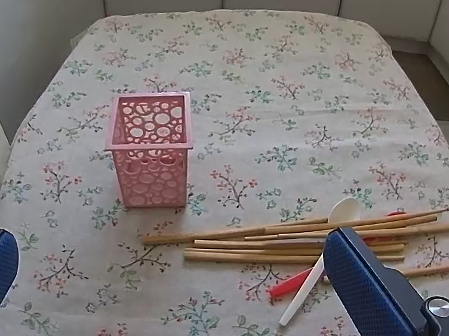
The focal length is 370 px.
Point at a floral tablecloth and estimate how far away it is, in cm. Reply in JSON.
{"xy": [230, 89], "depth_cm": 55.4}
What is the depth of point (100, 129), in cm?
49.4
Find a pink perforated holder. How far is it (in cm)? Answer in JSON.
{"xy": [151, 158], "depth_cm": 34.0}
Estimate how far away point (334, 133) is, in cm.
47.5
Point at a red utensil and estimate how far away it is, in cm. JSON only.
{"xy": [290, 283], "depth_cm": 31.7}
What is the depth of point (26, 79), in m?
0.73
